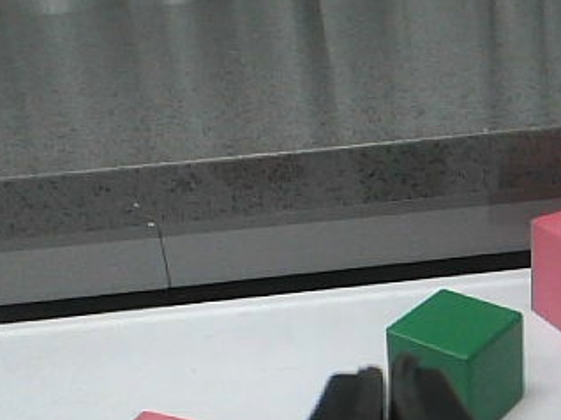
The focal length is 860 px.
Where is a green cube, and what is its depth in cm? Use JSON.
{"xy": [466, 337], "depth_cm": 40.3}
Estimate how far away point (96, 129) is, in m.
0.60
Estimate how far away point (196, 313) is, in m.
0.55
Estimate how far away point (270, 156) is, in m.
0.52
